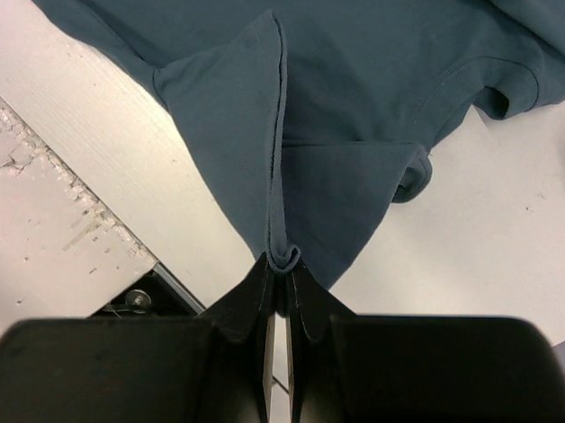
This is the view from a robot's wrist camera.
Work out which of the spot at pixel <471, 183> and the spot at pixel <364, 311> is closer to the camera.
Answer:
Going with the spot at pixel <471, 183>.
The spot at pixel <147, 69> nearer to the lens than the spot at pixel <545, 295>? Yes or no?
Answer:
Yes.
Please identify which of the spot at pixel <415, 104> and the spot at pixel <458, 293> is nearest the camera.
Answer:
The spot at pixel <415, 104>, it seems.
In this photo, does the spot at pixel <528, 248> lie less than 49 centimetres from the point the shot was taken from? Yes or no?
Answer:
Yes.
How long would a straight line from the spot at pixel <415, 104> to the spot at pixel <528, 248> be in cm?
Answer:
That's roughly 19.8 centimetres.
